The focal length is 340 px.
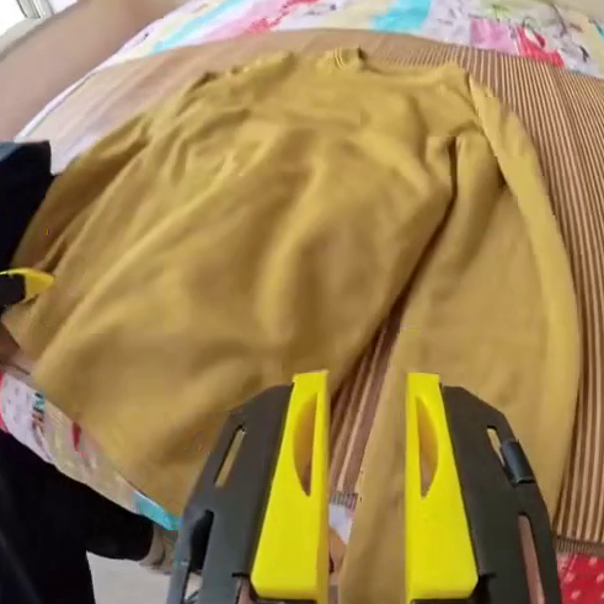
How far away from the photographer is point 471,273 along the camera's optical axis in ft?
0.859

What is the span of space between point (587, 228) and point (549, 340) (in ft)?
0.632

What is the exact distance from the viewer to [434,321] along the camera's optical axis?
9.54 inches

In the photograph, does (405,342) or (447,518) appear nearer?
(447,518)

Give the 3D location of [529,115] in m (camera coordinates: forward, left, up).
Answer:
(0.421, -0.326, 0.310)

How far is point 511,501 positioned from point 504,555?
0.014 meters

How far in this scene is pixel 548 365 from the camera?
19.3 centimetres

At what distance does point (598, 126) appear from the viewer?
0.399 metres

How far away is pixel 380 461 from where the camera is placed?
19.7cm

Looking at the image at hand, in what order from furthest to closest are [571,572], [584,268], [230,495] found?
1. [584,268]
2. [571,572]
3. [230,495]

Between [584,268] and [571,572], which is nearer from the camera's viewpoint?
[571,572]

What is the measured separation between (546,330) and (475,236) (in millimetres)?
105

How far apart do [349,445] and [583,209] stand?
0.370 metres

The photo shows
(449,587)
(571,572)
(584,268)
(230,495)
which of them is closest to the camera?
(449,587)

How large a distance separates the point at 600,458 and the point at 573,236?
9.03 inches

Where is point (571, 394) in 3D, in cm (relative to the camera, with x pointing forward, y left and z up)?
(17.2, -17.5, -5.2)

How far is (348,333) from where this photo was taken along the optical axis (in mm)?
244

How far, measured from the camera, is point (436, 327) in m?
0.239

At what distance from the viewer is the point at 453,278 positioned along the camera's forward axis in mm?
261

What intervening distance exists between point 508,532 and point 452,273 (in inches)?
9.34

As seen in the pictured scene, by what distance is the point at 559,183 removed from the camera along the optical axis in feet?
1.093

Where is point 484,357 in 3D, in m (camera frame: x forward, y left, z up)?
(0.214, -0.127, -0.035)

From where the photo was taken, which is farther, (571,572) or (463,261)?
(463,261)
